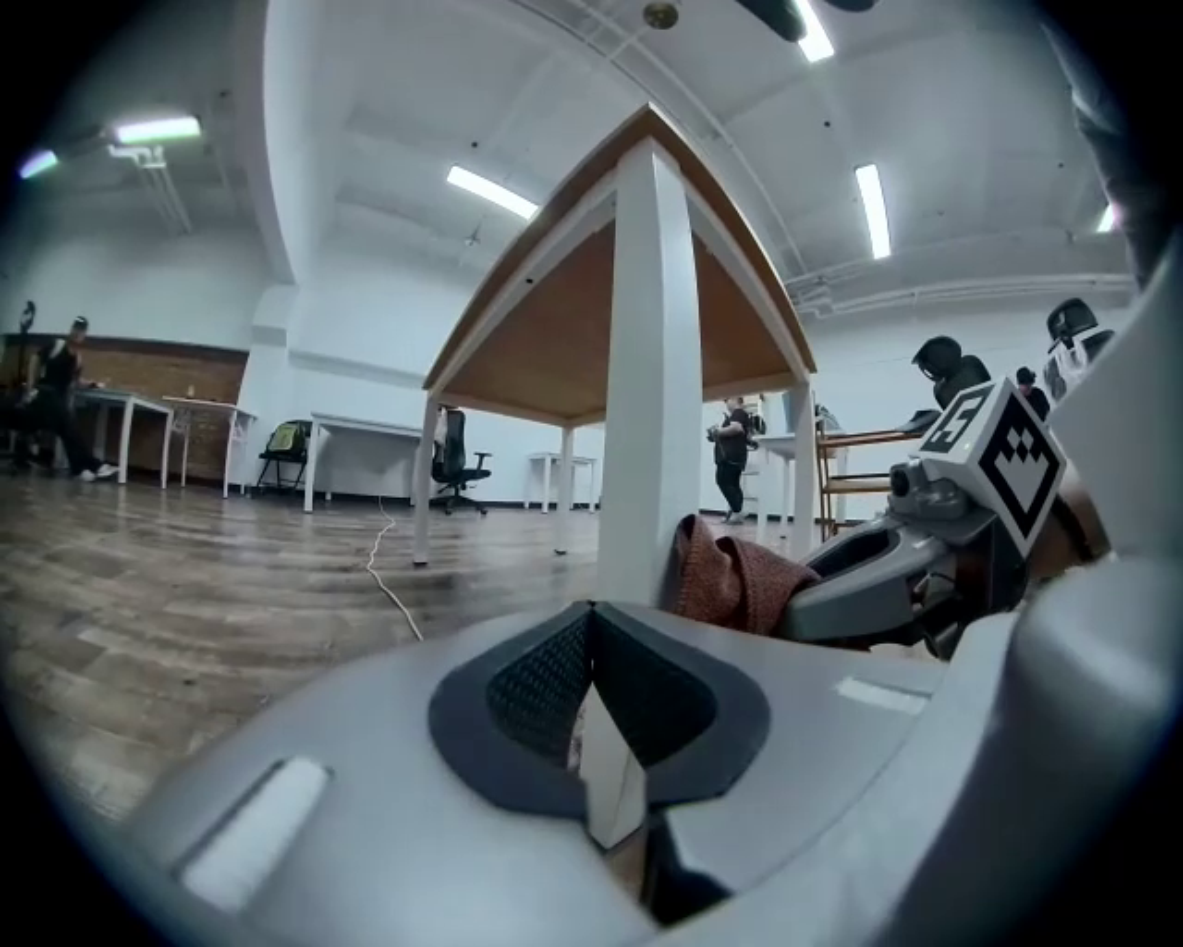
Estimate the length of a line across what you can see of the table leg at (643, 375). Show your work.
Actual span ≈ 6.4 cm
Endpoints: (608, 374), (701, 379)
Span in the image = √((701 − 608)² + (379 − 374)²) = 93 px
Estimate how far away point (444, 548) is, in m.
1.292
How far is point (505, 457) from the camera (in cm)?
350.5
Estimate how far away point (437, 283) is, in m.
2.756
